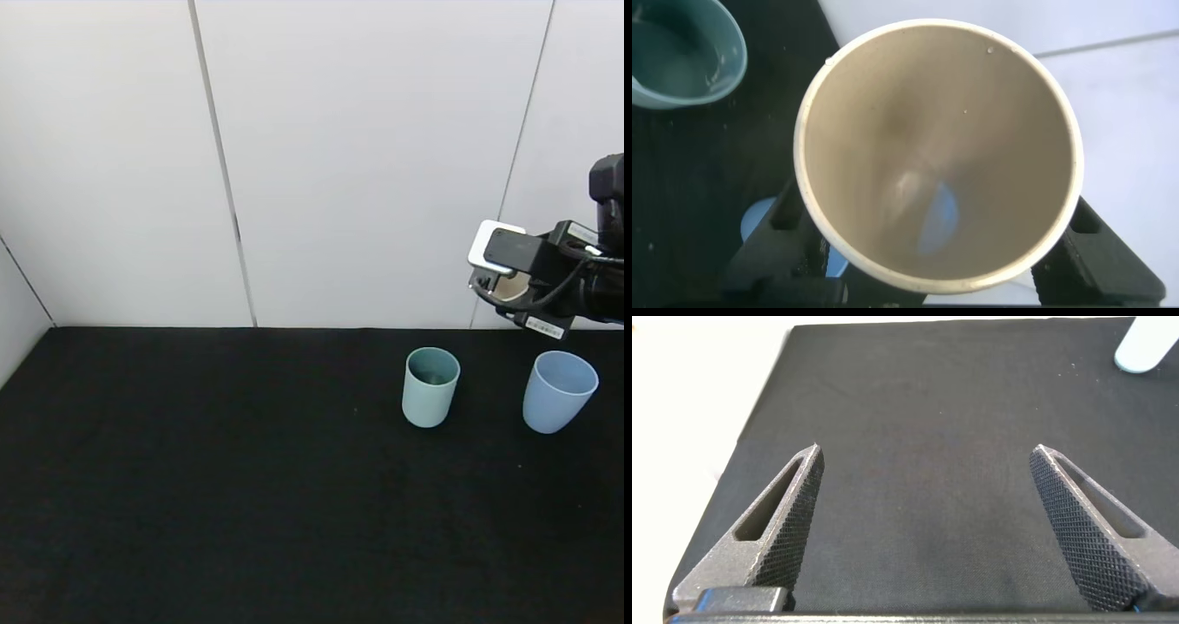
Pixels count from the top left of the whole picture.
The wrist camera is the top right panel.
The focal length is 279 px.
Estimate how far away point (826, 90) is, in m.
0.081
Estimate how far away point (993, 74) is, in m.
0.094
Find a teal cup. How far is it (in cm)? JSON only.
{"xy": [683, 51], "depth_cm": 22.1}
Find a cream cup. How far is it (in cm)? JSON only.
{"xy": [940, 146], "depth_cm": 13.1}
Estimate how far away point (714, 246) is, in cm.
26.0
